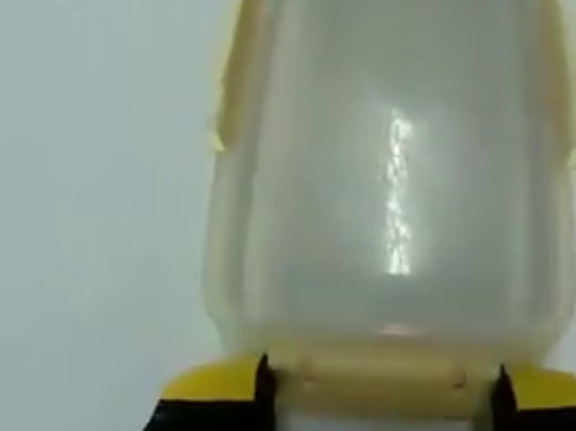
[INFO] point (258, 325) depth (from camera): 13.2cm
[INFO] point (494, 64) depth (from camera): 13.5cm
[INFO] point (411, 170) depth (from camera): 13.1cm
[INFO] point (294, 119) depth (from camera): 14.3cm
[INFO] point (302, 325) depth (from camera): 12.8cm
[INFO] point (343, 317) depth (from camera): 12.6cm
